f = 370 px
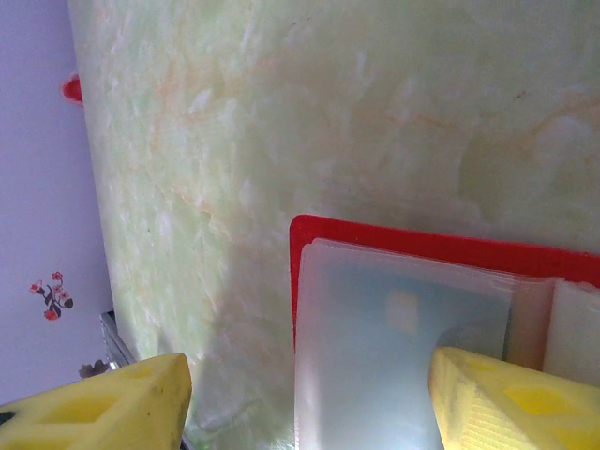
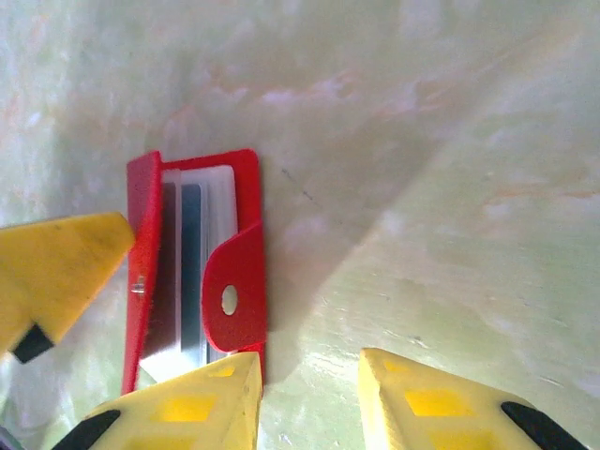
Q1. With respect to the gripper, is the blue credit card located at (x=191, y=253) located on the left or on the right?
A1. left

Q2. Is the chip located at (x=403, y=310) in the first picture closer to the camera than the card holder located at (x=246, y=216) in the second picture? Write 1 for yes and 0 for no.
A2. 1

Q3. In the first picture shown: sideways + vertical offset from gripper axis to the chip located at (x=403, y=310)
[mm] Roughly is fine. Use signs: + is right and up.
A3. [+26, +10]

